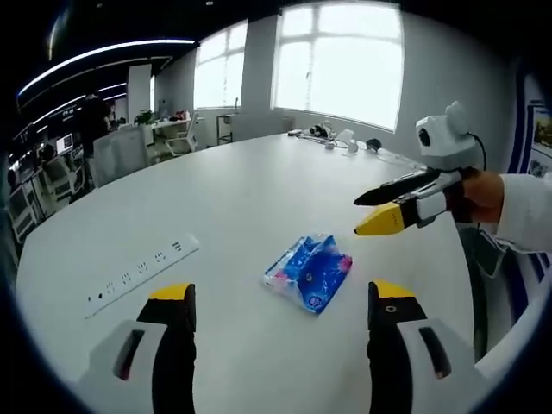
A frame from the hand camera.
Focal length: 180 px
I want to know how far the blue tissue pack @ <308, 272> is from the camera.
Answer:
262 millimetres
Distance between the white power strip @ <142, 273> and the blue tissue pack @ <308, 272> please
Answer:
286 millimetres
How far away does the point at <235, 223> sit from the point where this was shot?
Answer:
384 millimetres
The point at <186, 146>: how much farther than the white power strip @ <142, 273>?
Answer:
1948 millimetres
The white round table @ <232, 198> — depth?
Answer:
471 millimetres
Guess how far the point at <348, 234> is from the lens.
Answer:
380 millimetres
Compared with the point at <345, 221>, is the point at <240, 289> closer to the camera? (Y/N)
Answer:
Y
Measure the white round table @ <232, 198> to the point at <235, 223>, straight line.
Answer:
109 millimetres
